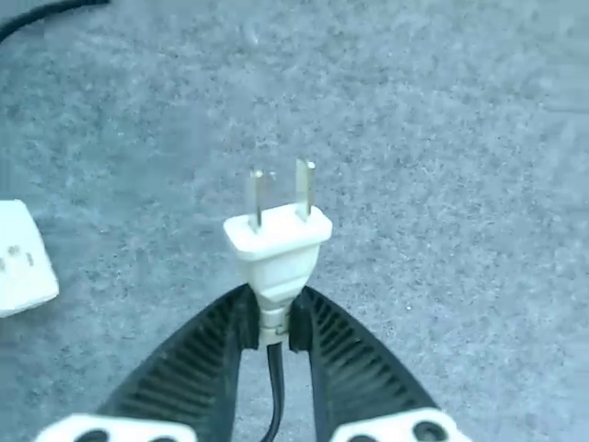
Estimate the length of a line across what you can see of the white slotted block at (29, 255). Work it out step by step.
Physical size ~ 4.3 cm
Opposite edges: (29, 213), (29, 308)
Size in the image = 308 - 213 = 95 px
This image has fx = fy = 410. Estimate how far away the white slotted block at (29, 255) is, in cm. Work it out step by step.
Depth = focal length * physical size / size in the image = 410 * 4.3 / 95 = 18.6 cm
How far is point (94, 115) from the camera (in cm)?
20.2
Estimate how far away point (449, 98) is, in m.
0.225
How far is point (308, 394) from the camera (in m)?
0.222
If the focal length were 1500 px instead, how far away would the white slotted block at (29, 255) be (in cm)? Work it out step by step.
Depth = focal length * physical size / size in the image = 1500 * 4.3 / 95 = 67.9 cm
